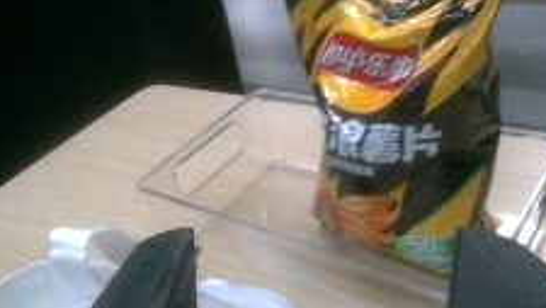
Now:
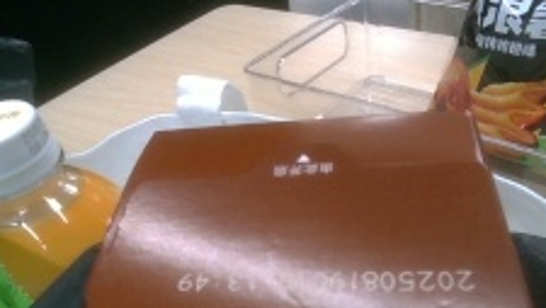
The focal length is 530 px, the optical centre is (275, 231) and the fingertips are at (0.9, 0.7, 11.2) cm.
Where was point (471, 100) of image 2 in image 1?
[336, 207]
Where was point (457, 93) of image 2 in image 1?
[327, 197]
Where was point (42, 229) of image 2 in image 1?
out of view
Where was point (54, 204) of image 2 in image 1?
out of view
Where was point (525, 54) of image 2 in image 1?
[365, 174]
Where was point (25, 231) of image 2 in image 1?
out of view
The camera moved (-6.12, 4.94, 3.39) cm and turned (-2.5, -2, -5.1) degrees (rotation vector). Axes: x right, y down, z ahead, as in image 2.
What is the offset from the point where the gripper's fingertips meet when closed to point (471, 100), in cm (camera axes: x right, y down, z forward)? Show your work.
Match in image 1: (336, 207)
Lens distortion: small
Corrected for the turn = (336, 207) rotated by (2.5, 2, 5.1) degrees = (358, 190)
Shift in x = 358 − 471 = -113 px
Pixels from centre = 358 − 275 = 83 px
Depth = (focal length × move right − pixels from centre × move ahead) ÷ shift = (530 × (-6.12) − 83 × 3.39) ÷ (-113) = (-3243.6 − 281.37) ÷ (-113) = -3524.97 ÷ (-113) = 31.2 cm
Right of the camera = (x − centre x) × depth ÷ focal length = (471 − 275) × 31.2 ÷ 530 = 11.5 cm
Down from the camera = (y − centre y) × depth ÷ focal length = (100 − 231) × 31.2 ÷ 530 = -7.7 cm
From the fingertips = (right, down, depth) − fingertips = (11.5, -7.7, 31.2) − (0.9, 0.7, 11.2) = (10.6, -8.4, 20.0) cm
Is that point where the fingertips would close? no
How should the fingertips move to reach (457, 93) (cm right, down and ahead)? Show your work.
Match in image 1: (327, 197)
Lens distortion: small
Corrected for the turn = (327, 197) rotated by (2.5, 2, 5.1) degrees = (350, 179)
Shift in x = 350 − 457 = -107 px
Pixels from centre = 350 − 275 = 75 px
Depth = (focal length × move right − pixels from centre × move ahead) ÷ shift = (530 × (-6.12) − 75 × 3.39) ÷ (-107) = (-3243.6 − 254.25) ÷ (-107) = -3497.85 ÷ (-107) = 32.7 cm
Right of the camera = (x − centre x) × depth ÷ focal length = (457 − 275) × 32.7 ÷ 530 = 11.2 cm
Down from the camera = (y − centre y) × depth ÷ focal length = (93 − 231) × 32.7 ÷ 530 = -8.5 cm
From the fingertips = (right, down, depth) − fingertips = (11.2, -8.5, 32.7) − (0.9, 0.7, 11.2) = (10.3, -9.2, 21.5) cm
Is that point where the fingertips would close? no
